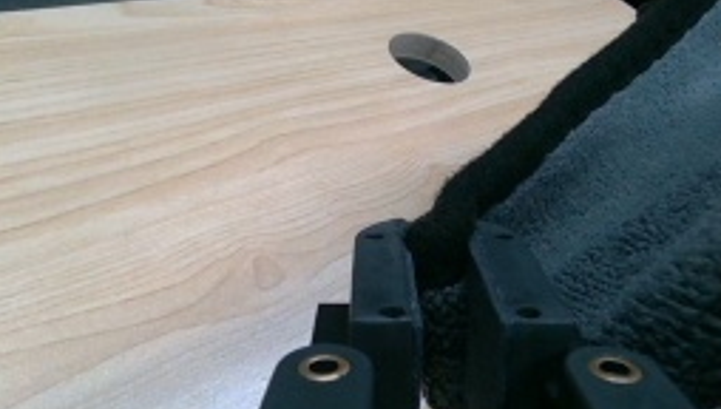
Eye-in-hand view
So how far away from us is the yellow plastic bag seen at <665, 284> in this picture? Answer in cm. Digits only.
no yellow plastic bag in this image

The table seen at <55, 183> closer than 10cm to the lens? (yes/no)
no

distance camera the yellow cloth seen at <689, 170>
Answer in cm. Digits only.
not in view

